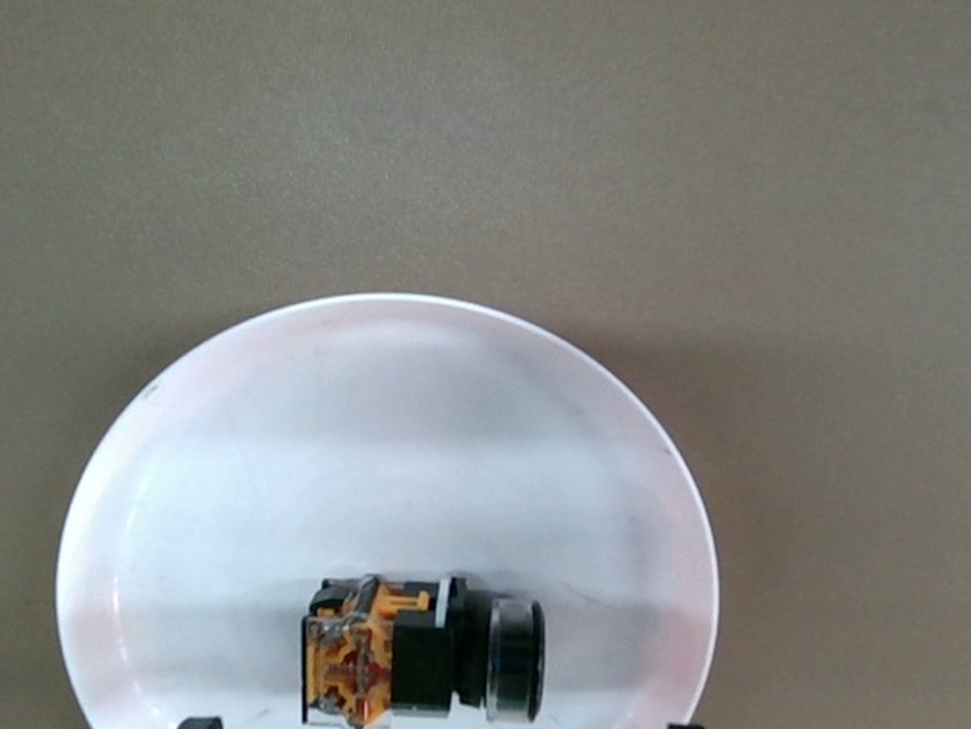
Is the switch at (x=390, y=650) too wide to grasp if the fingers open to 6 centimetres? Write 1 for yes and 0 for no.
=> 0
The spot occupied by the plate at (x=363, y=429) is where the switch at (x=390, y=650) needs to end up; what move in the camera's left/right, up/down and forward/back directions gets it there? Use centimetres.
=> 0.9 to the left, 6.0 up, 1.0 forward
